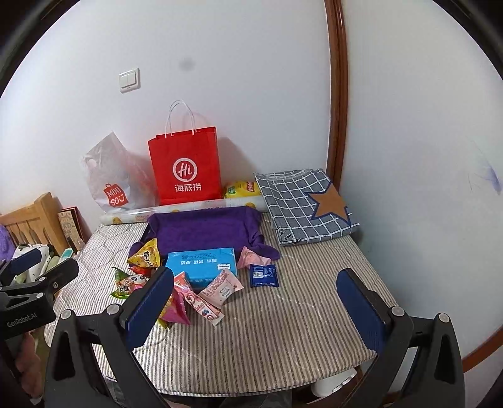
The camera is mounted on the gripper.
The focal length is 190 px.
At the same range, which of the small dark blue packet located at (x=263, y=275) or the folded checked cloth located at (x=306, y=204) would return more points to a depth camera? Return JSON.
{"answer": "the folded checked cloth"}
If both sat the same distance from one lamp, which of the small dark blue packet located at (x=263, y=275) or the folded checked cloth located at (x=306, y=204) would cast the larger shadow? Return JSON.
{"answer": "the folded checked cloth"}
